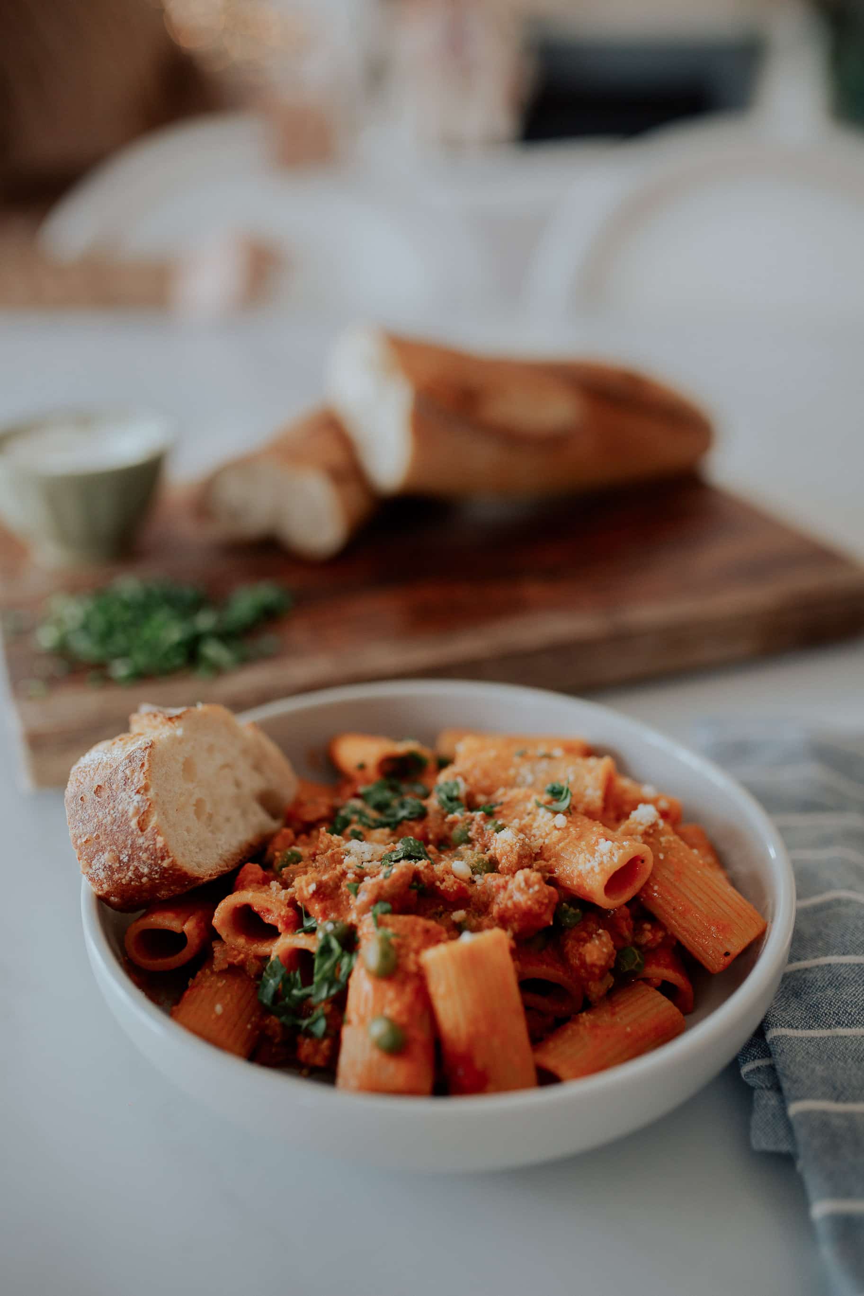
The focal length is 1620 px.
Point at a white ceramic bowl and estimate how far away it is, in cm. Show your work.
Pixel: (517, 1111)
Edges: (159, 1069), (781, 852)
Size in the image = sqrt((781 - 159)^2 + (1069 - 852)^2) = 659 px
Physical size: about 18.5 cm
Depth = focal length * physical size / size in the image = 1620 * 18.5 / 659 = 45.5 cm
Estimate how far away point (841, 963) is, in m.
0.531
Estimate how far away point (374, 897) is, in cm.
49.2
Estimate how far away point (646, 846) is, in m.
0.517
